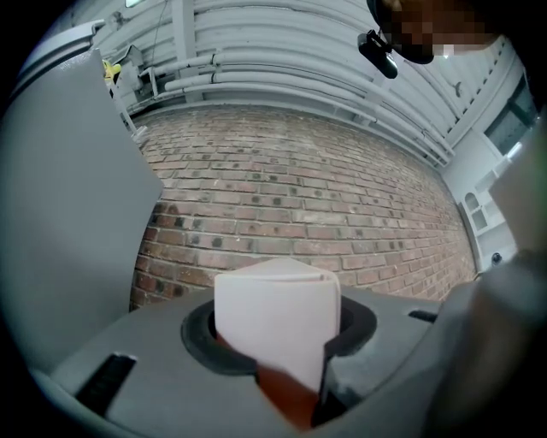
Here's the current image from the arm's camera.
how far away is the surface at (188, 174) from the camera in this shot 0.502 metres
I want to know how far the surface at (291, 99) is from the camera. 0.977 metres
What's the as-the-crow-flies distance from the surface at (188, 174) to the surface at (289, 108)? 1.061 metres
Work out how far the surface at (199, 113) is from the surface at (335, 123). 1.164 metres
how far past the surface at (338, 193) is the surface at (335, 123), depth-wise 0.392 metres
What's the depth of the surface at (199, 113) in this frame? 0.787 metres
